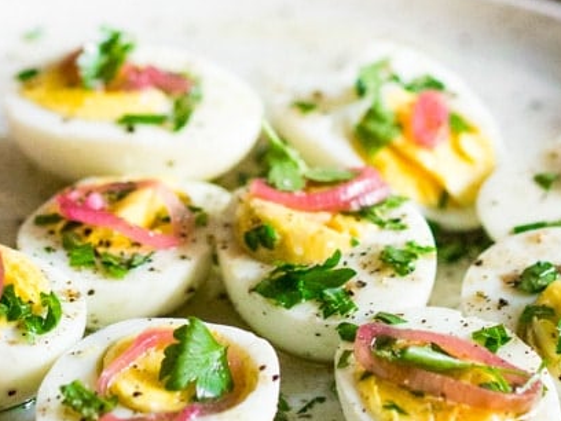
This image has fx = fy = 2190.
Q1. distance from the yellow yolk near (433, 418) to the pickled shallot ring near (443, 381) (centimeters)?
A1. 0.7 cm or so.

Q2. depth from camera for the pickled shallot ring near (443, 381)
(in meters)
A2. The camera is 0.401 m from the pickled shallot ring near (443, 381).

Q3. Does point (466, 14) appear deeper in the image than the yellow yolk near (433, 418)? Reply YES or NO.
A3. YES

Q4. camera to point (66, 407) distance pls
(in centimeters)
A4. Estimated at 40.0 cm.

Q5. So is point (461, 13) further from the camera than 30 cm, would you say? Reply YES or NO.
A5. YES

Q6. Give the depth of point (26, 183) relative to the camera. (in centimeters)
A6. About 47.7 cm from the camera.

